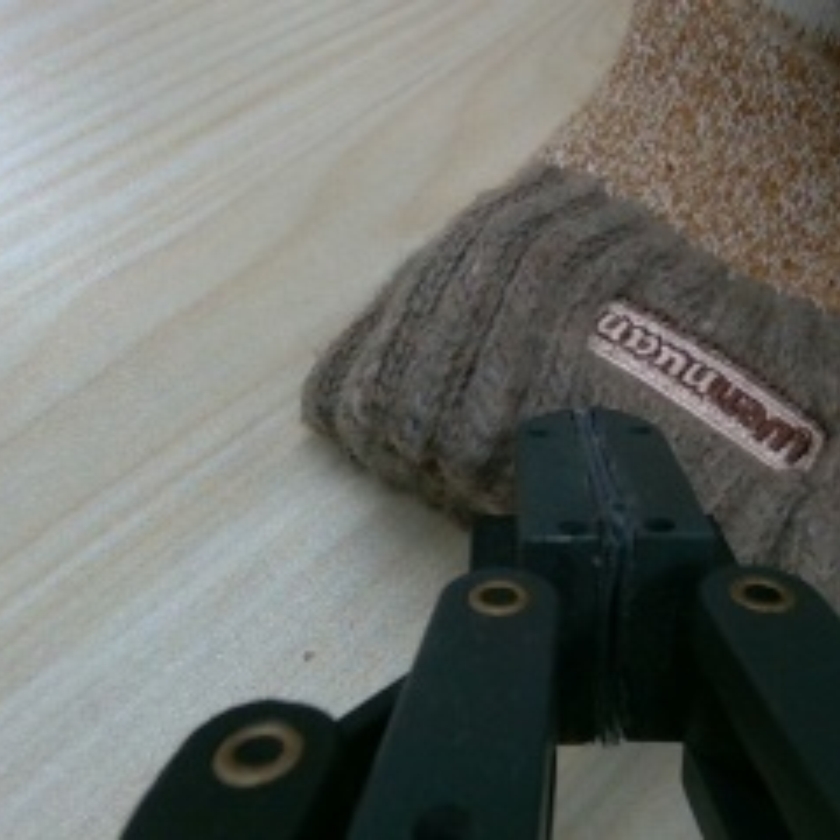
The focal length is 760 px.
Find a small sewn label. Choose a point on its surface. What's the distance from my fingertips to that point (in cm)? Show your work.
Where the fingertips would meet: pixel (586, 470), depth ≈ 11.4 cm
Small sewn label: pixel (701, 383), depth ≈ 11.5 cm
Forward = object depth - fingertip depth = 11.5 - 11.4 = 0.1 cm
Right of the fingertips ≈ 1.8 cm
Down from the fingertips ≈ -1.3 cm
Straight-line distance = √(forward² + right² + down²) = √(0.1² + 1.8² + (-1.3)²) = 2.2 cm
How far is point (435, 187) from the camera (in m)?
0.170
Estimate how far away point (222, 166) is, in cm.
16.6
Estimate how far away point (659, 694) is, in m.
0.077
